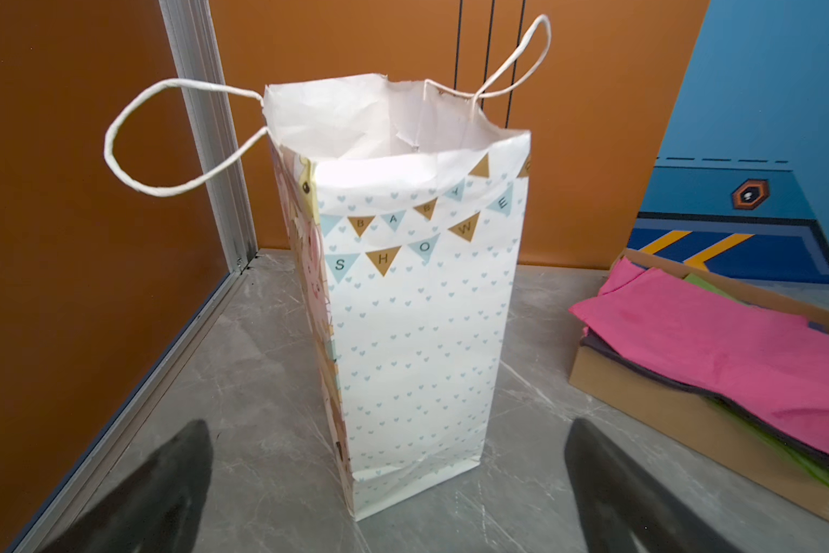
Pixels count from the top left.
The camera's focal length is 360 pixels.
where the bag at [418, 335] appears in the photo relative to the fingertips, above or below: Above
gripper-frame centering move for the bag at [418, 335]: Right by 1.9 cm and down by 5.9 cm
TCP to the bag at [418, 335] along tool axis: 10.5 cm
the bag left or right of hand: Right
